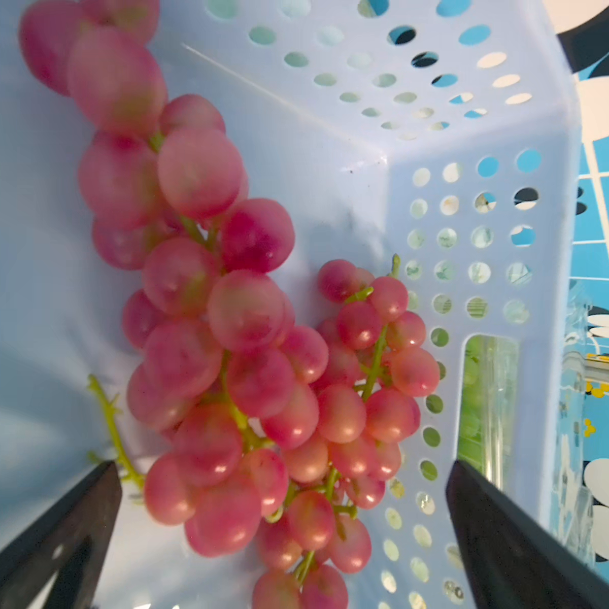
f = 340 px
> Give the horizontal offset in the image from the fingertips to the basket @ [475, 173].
Right: 9.5 cm
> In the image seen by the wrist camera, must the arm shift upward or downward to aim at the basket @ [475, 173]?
Up
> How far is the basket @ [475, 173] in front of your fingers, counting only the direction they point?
10.6 cm
